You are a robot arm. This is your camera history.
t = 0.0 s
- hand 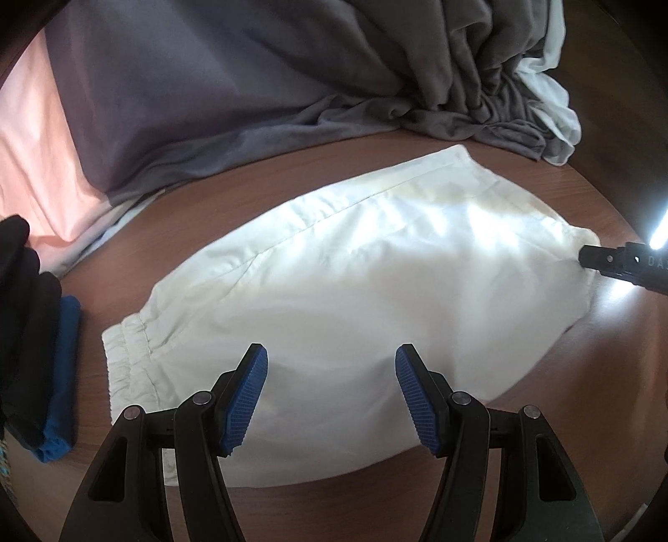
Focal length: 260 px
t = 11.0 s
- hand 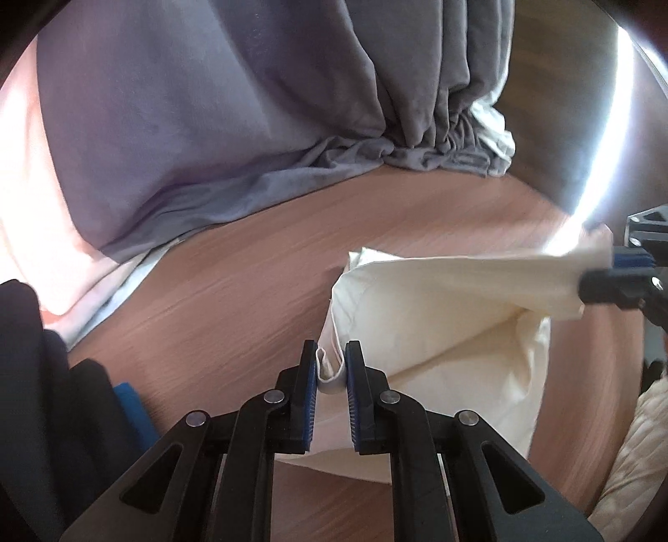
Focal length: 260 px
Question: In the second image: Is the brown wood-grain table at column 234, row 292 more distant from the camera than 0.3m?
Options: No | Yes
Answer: No

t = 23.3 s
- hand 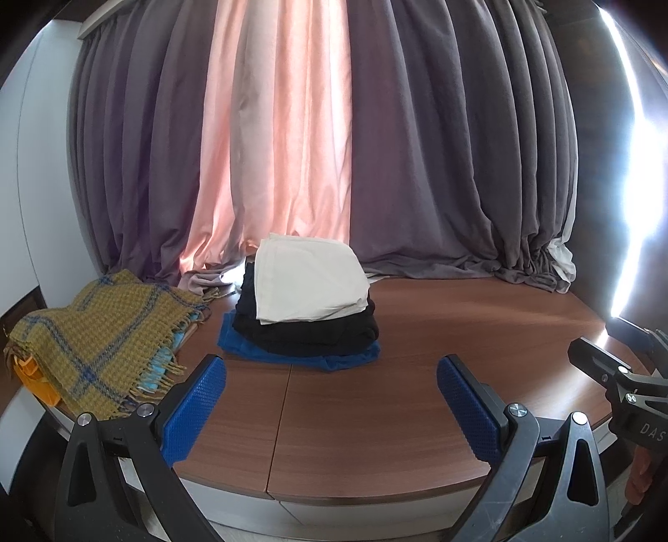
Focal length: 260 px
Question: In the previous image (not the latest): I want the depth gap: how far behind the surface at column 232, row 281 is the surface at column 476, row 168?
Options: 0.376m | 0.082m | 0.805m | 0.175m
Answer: 0.175m

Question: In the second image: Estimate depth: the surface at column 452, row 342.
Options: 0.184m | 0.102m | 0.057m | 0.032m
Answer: 0.184m

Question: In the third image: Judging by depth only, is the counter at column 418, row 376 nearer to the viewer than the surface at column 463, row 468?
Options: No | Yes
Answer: No

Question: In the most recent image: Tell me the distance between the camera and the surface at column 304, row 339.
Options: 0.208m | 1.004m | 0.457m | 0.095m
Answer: 0.457m

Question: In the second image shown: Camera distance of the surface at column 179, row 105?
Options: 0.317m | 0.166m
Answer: 0.166m

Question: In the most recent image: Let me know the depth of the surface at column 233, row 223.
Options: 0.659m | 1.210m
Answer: 0.659m

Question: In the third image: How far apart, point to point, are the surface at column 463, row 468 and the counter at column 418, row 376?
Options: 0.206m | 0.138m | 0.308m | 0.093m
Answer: 0.206m

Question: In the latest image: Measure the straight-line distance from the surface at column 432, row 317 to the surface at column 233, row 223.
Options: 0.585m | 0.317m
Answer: 0.585m

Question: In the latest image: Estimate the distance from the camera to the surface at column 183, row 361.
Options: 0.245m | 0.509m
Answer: 0.509m

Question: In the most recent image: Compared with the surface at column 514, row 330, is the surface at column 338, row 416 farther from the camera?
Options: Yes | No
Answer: No

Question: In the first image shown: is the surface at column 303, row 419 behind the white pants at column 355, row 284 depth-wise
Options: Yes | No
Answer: No

